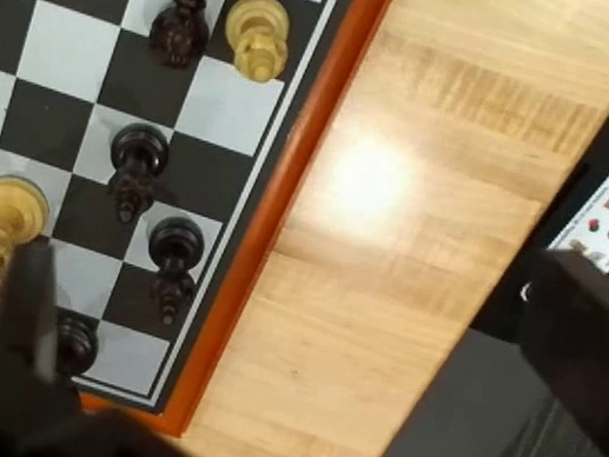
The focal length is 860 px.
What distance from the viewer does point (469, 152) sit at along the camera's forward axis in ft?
1.45

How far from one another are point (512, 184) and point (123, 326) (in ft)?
0.69

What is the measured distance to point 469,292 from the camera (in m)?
0.48

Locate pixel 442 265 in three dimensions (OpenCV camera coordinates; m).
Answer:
(0.069, 0.019, 0.473)

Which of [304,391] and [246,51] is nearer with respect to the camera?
[246,51]

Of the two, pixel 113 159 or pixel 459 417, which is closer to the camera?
pixel 113 159

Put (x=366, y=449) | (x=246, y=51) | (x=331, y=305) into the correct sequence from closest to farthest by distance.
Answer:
(x=246, y=51) → (x=331, y=305) → (x=366, y=449)

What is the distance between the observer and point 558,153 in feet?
1.46

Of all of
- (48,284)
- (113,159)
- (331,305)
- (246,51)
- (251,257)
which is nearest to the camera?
(48,284)

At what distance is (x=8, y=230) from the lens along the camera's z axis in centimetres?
38.2

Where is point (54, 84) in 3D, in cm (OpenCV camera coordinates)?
(-11.5, -6.7, 38.6)

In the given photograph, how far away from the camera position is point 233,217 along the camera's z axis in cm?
42.7

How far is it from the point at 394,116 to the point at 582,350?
0.29 meters

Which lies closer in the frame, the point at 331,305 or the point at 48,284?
the point at 48,284

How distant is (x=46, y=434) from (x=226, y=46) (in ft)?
1.02

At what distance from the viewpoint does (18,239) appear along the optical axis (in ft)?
1.31

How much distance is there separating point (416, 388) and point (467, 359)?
49.53 inches

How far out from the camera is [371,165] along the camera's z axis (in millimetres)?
441

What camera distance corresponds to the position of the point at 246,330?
485mm

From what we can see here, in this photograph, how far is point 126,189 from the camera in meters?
0.36

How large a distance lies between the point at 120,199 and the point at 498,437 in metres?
1.62

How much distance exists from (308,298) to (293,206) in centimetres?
5.8

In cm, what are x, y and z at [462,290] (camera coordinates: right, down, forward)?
(8.0, 3.2, 48.2)
